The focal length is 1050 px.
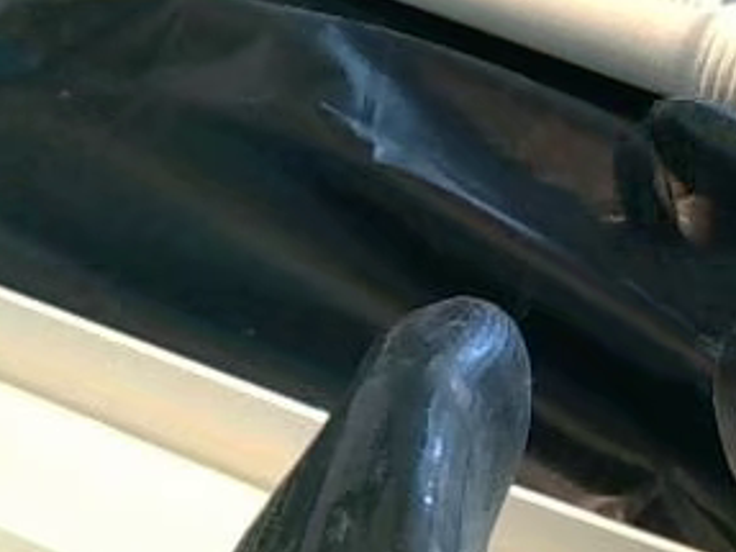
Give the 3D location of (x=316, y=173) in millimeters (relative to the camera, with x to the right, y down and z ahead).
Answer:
(-15, -33, 341)

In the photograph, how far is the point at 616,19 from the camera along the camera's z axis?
0.409 metres

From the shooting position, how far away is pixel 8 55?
0.421m

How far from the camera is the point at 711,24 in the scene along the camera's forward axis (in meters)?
0.389

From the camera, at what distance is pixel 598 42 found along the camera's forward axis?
41.1 centimetres

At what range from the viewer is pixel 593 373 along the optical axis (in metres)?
0.282

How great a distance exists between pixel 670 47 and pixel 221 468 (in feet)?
0.780

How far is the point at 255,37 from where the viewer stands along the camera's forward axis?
408mm

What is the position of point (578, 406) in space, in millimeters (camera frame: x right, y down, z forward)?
(57, 35, 277)

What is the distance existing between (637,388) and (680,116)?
0.333 feet

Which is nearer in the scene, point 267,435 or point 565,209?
point 267,435

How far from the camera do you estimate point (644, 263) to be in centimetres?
32.7

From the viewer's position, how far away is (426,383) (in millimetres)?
79

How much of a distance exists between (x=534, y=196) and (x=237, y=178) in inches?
3.88

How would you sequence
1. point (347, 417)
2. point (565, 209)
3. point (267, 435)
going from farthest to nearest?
1. point (565, 209)
2. point (267, 435)
3. point (347, 417)

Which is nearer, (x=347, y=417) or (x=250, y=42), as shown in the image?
(x=347, y=417)

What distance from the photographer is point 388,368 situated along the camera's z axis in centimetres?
8.2

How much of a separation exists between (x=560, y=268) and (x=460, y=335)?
22.0 centimetres

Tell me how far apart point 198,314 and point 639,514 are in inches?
5.41

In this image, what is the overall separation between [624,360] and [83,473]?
0.460 ft

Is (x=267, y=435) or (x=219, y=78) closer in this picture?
(x=267, y=435)

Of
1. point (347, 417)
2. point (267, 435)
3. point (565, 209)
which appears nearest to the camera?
point (347, 417)

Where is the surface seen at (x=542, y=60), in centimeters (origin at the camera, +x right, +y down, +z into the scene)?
(7.5, -9.3, 43.9)
